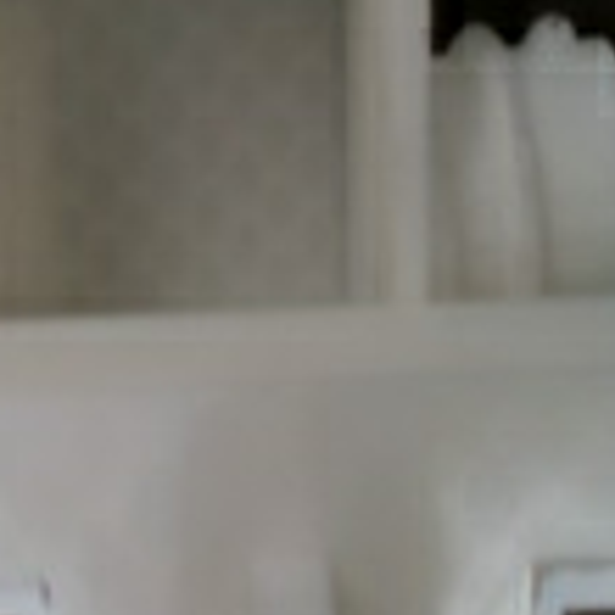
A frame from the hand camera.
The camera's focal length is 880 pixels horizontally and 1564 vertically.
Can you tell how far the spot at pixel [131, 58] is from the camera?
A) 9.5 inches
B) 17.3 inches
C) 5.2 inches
C) 5.2 inches
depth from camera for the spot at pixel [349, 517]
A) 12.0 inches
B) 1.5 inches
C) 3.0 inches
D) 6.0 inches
C) 3.0 inches
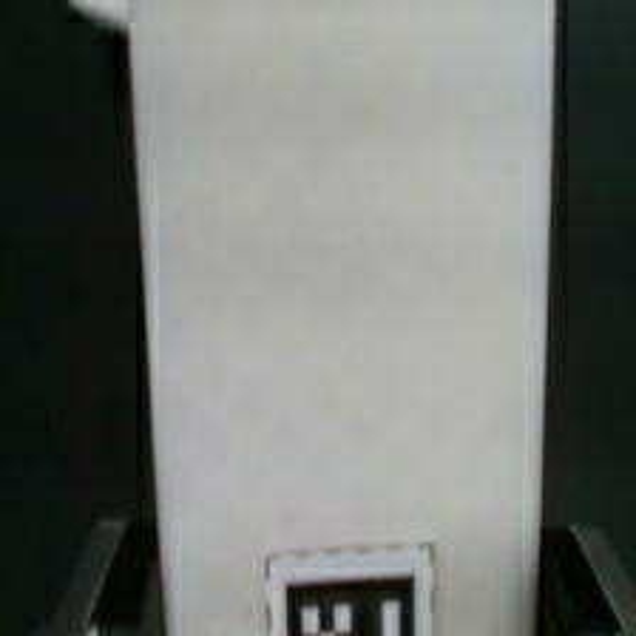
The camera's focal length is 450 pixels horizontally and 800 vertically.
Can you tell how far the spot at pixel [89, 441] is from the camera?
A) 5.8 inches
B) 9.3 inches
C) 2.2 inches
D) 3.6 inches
B) 9.3 inches
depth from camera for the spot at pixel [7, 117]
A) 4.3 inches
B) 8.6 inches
B) 8.6 inches
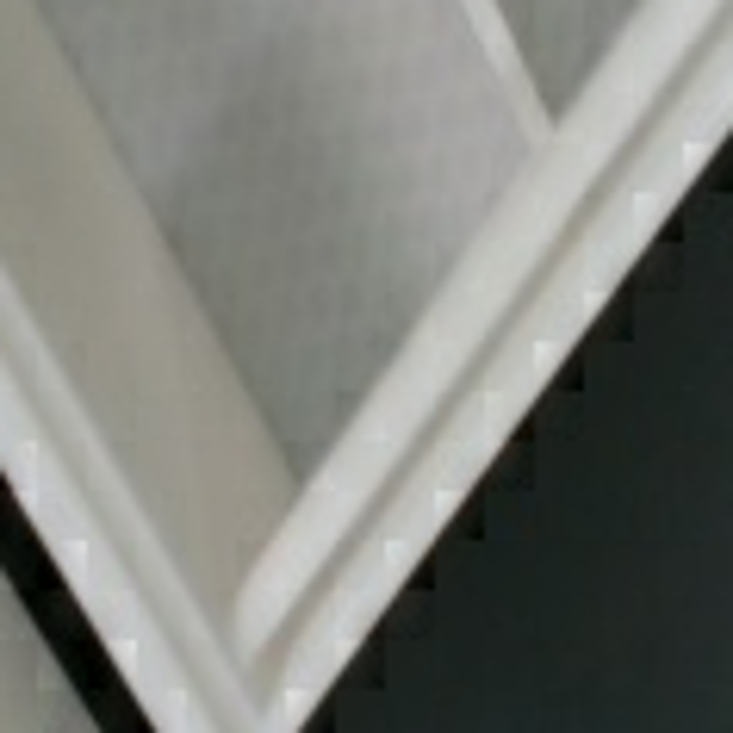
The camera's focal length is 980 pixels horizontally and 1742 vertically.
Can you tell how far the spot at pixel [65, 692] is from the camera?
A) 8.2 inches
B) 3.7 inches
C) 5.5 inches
A) 8.2 inches
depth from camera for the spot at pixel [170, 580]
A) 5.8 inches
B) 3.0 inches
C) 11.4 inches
A) 5.8 inches
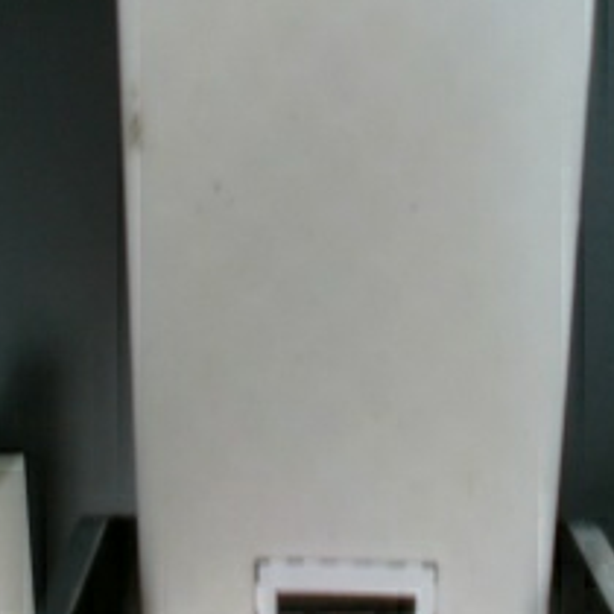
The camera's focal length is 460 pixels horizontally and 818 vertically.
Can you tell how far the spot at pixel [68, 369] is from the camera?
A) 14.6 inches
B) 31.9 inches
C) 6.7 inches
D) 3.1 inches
C) 6.7 inches
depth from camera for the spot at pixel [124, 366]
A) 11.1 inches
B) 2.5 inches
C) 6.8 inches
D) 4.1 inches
C) 6.8 inches
